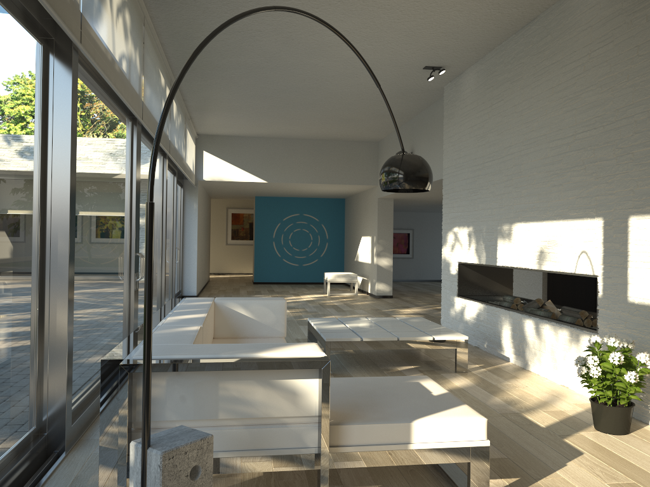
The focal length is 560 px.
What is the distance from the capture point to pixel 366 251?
1187 centimetres

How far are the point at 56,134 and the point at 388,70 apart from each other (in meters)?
4.32

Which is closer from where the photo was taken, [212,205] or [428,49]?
[428,49]

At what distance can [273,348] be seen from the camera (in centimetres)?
231

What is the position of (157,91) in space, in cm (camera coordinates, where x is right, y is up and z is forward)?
(-167, 144, 562)

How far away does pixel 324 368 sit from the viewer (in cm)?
214

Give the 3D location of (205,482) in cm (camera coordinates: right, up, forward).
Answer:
(-37, -77, 176)

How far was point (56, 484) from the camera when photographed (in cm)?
250

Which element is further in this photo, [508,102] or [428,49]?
[428,49]

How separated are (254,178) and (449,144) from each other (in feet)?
15.5

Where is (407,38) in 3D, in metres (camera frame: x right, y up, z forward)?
(0.79, 1.89, 5.40)

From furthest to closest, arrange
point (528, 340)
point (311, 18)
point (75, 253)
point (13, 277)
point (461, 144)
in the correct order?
point (461, 144)
point (528, 340)
point (75, 253)
point (13, 277)
point (311, 18)

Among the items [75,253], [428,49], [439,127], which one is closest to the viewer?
[75,253]

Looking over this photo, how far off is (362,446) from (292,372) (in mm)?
415

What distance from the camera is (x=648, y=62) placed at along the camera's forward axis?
3501 millimetres

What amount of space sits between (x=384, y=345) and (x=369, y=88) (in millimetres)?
3742

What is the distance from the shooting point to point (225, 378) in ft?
7.12

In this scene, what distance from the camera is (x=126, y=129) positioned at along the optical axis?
4.43 meters

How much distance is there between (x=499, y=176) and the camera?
5.48m

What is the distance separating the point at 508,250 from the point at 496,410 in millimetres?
1979

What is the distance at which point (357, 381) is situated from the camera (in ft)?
9.58

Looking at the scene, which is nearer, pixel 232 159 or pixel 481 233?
pixel 481 233

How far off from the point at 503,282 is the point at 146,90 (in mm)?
4404
